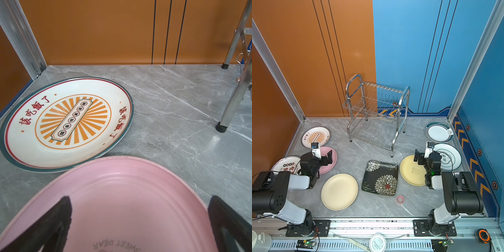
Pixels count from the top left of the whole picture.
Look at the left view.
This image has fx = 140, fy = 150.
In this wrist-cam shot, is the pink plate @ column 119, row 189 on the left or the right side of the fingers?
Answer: Relative to the end effector, the pink plate @ column 119, row 189 falls on the left.
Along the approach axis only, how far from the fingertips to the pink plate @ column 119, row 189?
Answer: The fingertips would draw even with the pink plate @ column 119, row 189 after a forward move of 2.3 inches.
